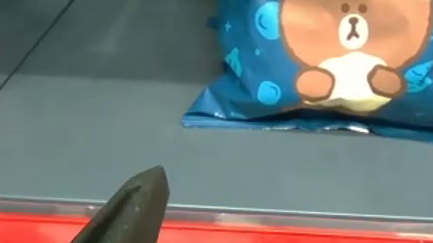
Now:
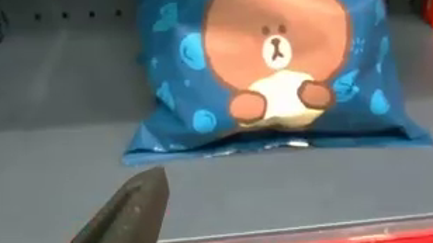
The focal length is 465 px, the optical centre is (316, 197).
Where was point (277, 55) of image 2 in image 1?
[353, 35]
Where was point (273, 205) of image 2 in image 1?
[325, 188]
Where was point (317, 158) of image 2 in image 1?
[375, 146]
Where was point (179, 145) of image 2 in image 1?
[239, 114]
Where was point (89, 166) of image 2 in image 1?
[150, 122]
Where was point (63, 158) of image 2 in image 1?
[127, 110]
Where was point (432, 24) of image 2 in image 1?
out of view
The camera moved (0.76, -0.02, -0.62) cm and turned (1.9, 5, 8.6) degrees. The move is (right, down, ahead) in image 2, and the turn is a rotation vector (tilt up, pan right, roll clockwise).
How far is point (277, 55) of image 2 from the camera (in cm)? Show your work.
Match in image 1: (353, 35)
Lens distortion: small
Corrected for the turn = (353, 35) rotated by (-1.9, -5, -8.6) degrees = (289, 52)
Disparity in x = 289 - 277 = 12 px
Pixels from centre = 289 - 316 = -27 px
Depth = (focal length × move right - pixels from centre × move ahead) / disparity = (465 × 0.76 - (-27) × (-0.62)) / 12 = (353.4 - 16.74) / 12 = 336.66 / 12 = 28.1 cm
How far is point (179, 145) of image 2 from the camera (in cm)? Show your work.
Match in image 1: (239, 114)
Lens distortion: small
Corrected for the turn = (239, 114) rotated by (-1.9, -5, -8.6) degrees = (187, 144)
Disparity in x = 187 - 179 = 8 px, too small to triangulate
Depth by eye ≈ 31.0 cm
